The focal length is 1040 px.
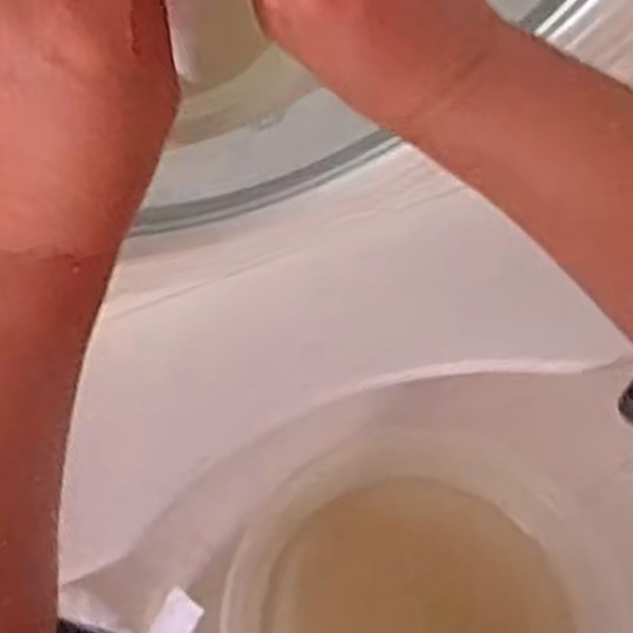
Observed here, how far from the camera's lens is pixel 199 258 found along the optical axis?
0.728 metres

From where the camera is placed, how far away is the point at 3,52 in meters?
0.292

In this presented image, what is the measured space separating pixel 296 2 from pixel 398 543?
19.95 inches

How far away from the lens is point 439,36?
0.332 m

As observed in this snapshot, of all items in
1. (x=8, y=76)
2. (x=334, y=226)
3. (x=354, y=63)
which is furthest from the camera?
(x=334, y=226)

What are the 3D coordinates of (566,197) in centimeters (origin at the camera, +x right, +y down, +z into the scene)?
(7.9, -3.8, 33.2)

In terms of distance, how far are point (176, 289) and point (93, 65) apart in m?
0.438

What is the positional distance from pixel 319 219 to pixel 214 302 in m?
0.094

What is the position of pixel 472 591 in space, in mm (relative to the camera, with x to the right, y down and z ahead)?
(112, 197, 745)

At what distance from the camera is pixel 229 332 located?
73.9 cm

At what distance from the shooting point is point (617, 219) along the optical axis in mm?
326

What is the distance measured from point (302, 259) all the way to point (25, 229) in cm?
43.5

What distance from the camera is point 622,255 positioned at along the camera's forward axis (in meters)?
0.329

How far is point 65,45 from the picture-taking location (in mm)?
287

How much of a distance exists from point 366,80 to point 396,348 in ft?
1.371

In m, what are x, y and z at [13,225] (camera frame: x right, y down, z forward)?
(-0.090, -0.027, 0.307)

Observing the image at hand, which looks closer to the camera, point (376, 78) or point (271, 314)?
point (376, 78)

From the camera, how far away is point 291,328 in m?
0.743

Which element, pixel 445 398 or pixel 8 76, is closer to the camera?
pixel 8 76

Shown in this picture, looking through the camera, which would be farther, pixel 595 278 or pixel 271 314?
pixel 271 314

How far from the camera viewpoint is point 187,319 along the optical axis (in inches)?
28.80

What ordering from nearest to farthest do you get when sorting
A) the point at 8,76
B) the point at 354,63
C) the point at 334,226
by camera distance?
the point at 8,76 < the point at 354,63 < the point at 334,226

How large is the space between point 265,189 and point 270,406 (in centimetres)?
15.4
